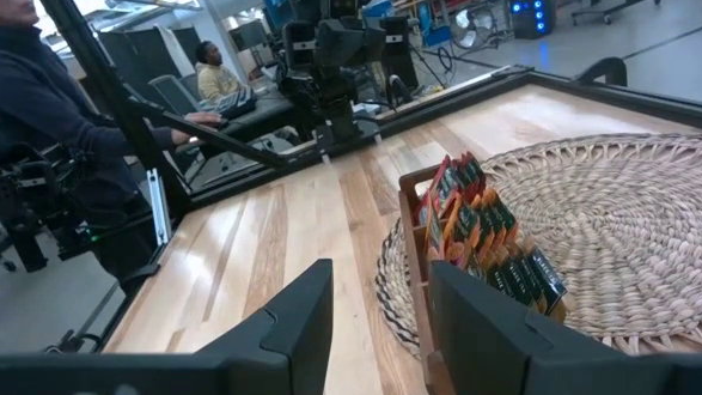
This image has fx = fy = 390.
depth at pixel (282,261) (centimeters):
48.4
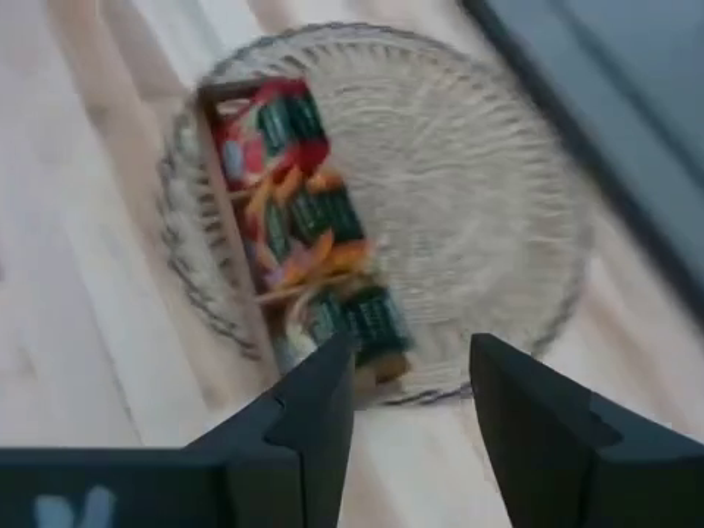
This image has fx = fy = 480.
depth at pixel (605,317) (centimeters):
40.2
